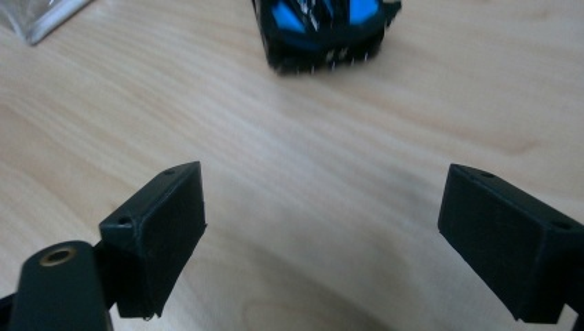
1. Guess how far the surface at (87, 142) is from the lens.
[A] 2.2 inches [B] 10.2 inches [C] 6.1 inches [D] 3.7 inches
[C] 6.1 inches
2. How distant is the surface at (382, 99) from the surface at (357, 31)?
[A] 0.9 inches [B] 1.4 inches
[B] 1.4 inches
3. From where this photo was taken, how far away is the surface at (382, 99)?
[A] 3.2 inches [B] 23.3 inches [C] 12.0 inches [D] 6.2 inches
[D] 6.2 inches
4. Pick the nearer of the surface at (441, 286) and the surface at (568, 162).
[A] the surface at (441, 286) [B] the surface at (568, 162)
[A] the surface at (441, 286)
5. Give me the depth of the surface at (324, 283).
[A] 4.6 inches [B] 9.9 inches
[A] 4.6 inches
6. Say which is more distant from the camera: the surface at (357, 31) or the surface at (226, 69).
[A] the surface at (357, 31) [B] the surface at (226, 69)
[B] the surface at (226, 69)
